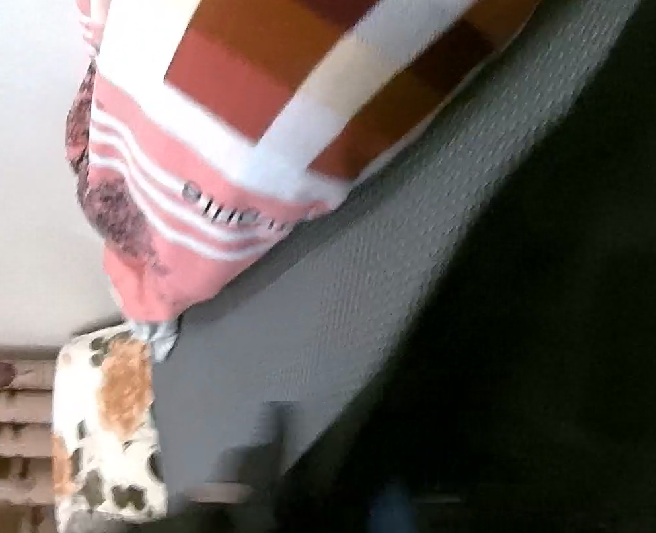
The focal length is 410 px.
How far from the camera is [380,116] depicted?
0.160m

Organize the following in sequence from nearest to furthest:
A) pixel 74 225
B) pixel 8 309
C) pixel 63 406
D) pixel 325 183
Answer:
1. pixel 325 183
2. pixel 74 225
3. pixel 8 309
4. pixel 63 406

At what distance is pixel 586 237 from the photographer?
12.1cm

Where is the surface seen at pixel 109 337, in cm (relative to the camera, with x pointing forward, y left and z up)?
(84.4, 51.0, -15.5)

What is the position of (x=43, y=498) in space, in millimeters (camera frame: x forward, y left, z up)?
(727, 741, -570)

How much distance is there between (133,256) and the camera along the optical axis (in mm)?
350

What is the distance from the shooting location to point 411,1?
12.1 cm

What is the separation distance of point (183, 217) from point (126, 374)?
2.127 ft

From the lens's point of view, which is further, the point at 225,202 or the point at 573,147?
the point at 225,202

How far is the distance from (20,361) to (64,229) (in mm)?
684

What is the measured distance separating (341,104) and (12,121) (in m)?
0.384

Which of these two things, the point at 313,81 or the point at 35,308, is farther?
the point at 35,308

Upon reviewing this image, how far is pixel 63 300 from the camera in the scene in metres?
0.684

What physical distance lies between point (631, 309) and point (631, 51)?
0.099m

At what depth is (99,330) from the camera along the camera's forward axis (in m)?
0.843

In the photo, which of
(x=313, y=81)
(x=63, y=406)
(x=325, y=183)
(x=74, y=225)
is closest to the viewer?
(x=313, y=81)

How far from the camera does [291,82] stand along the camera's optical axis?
150 millimetres

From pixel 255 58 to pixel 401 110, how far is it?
2.47 inches

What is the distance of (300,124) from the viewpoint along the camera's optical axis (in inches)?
6.39

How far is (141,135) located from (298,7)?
0.406 ft

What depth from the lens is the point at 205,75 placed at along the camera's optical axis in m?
0.158

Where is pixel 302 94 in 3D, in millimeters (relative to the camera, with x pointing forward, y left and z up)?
(152, 10, 69)

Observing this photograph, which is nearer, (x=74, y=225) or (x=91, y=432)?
(x=74, y=225)
